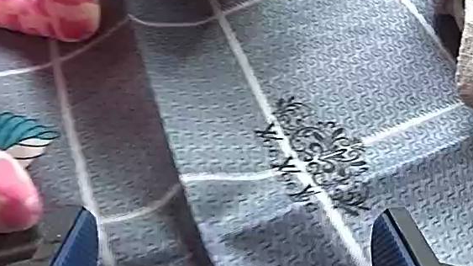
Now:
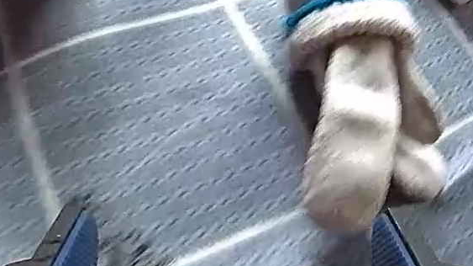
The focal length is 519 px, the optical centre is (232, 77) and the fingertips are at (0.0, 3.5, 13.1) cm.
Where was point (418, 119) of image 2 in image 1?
out of view
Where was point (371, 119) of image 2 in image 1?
out of view
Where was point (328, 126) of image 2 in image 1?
[469, 33]
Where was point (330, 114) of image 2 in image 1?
[470, 26]
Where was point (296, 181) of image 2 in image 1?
[448, 86]
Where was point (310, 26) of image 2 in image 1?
out of view
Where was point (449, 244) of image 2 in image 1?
out of view
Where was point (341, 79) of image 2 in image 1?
out of view
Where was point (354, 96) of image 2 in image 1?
out of view
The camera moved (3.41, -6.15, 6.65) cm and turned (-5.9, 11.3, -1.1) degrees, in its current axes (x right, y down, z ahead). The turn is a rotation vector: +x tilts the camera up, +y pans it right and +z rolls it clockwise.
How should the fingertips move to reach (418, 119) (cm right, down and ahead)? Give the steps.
In image 1: out of view, so can't triangulate
Estimated depth ≈ 19.3 cm
Right of the camera ≈ 7.3 cm
Down from the camera ≈ 1.6 cm
Offset = (right, down, depth) - fingertips = (7.3, 1.6, 19.3) - (0.0, 3.5, 13.1) = (7.3, -1.9, 6.2) cm
Would closing now pinch that exact spot? no
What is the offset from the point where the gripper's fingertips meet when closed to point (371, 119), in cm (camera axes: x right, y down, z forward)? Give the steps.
In image 1: out of view, so can't triangulate
Estimated depth ≈ 18.0 cm
Right of the camera ≈ 5.0 cm
Down from the camera ≈ 1.5 cm
Offset = (right, down, depth) - fingertips = (5.0, 1.5, 18.0) - (0.0, 3.5, 13.1) = (5.0, -2.0, 4.9) cm
Would closing now pinch that exact spot? no
